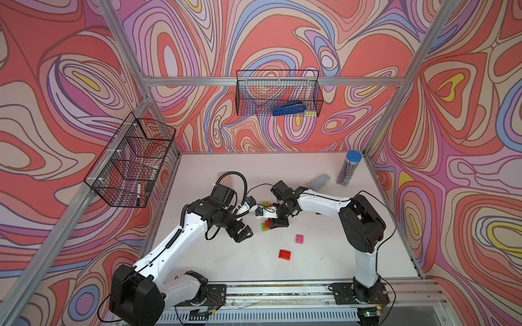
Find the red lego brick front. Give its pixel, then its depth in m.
(286, 255), 0.831 m
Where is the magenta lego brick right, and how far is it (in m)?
(299, 238), 0.873 m
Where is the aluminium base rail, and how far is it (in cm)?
(299, 304), 73.9 cm
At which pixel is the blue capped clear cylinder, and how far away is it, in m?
(353, 158), 0.927 m
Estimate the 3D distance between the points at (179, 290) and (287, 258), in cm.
43.8
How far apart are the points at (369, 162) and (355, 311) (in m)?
0.836
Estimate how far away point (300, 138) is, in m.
1.197
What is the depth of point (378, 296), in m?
0.738
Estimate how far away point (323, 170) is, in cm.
113.7
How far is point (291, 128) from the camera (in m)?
1.143
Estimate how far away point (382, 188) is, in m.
1.118
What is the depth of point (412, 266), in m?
0.823
